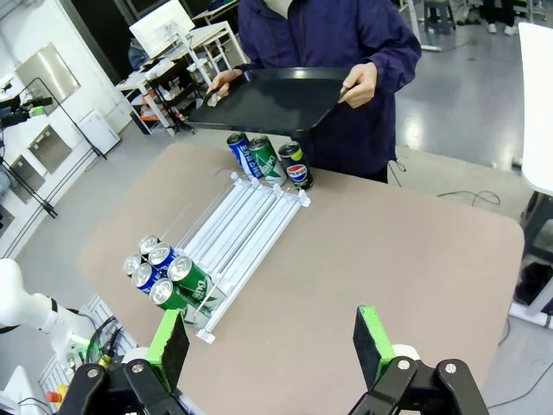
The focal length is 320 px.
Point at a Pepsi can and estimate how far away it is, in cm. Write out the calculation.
Pixel: (295, 162)
Edge pixels: (286, 170), (306, 162)
Span in the image = √((306 - 286)² + (170 - 162)²) = 22 px
Real span ≈ 4.8 cm
Distance = focal length · real span / span in the image = 320 · 4.8 / 22 = 69.8 cm
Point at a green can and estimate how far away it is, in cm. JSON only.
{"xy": [196, 284], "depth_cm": 54.3}
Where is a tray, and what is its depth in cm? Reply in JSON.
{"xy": [270, 101], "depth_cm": 70.2}
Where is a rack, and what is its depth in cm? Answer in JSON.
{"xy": [231, 238], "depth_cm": 72.4}
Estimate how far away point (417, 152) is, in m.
1.842
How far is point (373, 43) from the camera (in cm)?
63.2
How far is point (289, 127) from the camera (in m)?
0.600
